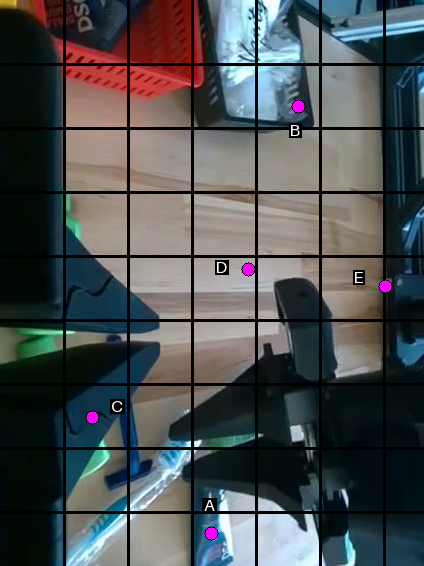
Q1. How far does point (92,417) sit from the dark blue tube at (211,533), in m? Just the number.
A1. 0.308

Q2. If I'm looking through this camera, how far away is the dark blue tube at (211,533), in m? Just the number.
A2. 0.307

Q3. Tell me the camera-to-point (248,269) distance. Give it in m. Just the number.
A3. 0.373

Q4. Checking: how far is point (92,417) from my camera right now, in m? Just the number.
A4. 0.065

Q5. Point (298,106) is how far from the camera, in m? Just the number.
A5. 0.359

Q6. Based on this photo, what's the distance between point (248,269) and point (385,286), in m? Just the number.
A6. 0.242

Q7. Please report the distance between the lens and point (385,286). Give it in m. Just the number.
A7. 0.510

